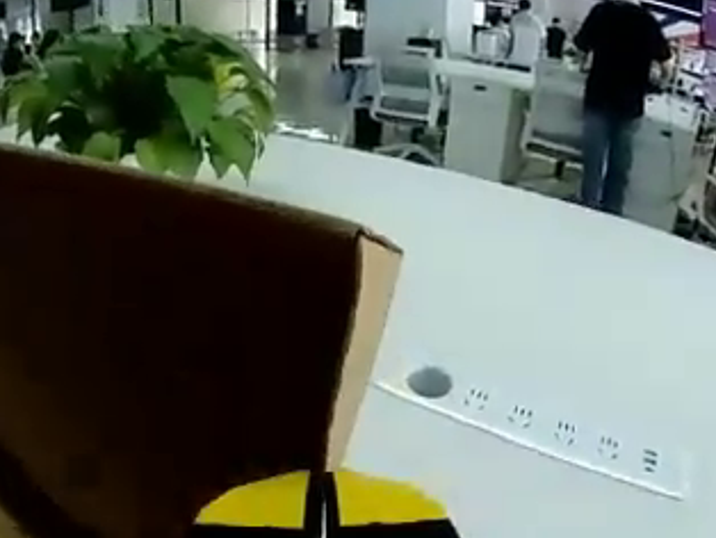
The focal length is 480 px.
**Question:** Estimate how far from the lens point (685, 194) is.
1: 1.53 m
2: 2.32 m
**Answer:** 2

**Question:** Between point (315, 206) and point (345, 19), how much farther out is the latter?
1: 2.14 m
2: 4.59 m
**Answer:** 2

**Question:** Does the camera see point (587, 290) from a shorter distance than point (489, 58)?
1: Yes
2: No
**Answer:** 1

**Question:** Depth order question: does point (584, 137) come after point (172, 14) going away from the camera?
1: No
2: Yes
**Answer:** 1

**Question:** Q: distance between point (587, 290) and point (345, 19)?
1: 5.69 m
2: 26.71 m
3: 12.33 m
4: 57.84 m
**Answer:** 1

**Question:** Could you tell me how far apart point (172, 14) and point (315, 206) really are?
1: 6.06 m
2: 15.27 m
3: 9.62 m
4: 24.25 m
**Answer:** 1

